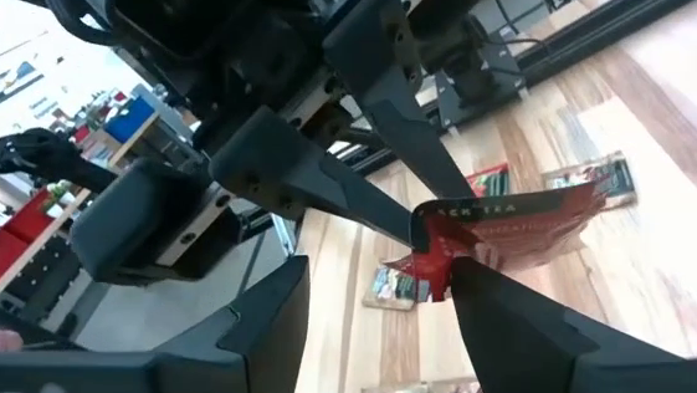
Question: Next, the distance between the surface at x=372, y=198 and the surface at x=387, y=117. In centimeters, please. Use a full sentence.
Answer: Measured point to point, the surface at x=372, y=198 and the surface at x=387, y=117 are 2.7 cm apart.

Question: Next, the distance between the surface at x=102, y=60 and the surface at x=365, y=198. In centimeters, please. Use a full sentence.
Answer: Measured point to point, the surface at x=102, y=60 and the surface at x=365, y=198 are 491.1 cm apart.

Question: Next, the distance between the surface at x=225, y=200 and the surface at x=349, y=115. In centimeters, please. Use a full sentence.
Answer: Measured point to point, the surface at x=225, y=200 and the surface at x=349, y=115 are 6.3 cm apart.

